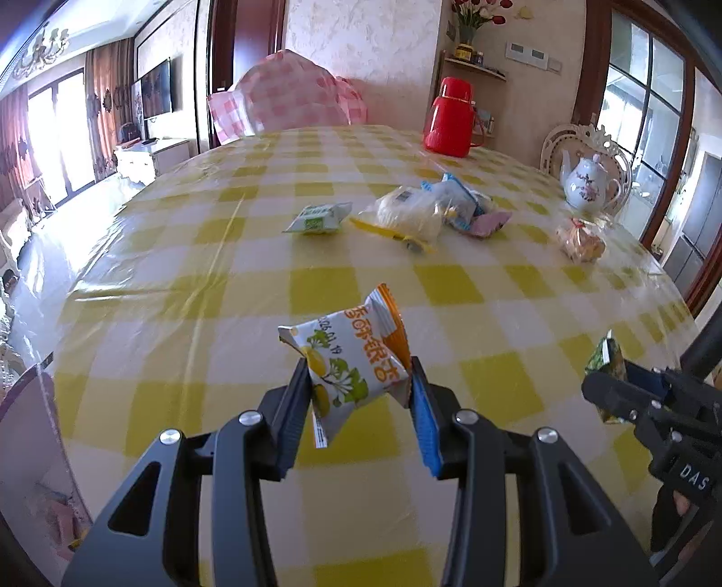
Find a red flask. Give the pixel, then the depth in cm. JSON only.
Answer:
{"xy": [451, 118], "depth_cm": 61.4}

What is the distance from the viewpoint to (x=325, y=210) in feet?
0.899

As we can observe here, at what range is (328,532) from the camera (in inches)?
3.96

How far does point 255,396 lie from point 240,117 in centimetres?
121.8

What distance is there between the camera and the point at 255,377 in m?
0.163

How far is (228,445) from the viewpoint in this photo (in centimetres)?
6.4

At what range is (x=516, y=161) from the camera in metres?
0.844

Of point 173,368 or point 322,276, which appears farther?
point 322,276

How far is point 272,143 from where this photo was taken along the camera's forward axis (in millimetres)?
625

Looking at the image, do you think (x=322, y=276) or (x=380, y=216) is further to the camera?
(x=380, y=216)

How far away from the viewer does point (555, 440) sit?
60mm

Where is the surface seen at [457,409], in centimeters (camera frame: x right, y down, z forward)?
(3.2, 3.8, 8.4)

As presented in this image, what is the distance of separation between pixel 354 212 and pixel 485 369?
9.54 inches

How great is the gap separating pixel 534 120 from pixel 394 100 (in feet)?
2.575

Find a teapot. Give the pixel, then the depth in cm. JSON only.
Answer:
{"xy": [586, 181], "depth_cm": 49.5}

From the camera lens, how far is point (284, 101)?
98.2cm

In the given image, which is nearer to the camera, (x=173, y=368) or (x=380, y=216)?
(x=173, y=368)

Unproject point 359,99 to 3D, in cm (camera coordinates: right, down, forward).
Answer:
(-0.8, -105.3, 120.7)

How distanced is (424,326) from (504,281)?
0.124 m

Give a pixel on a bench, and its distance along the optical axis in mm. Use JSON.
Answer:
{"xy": [180, 281], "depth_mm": 219}
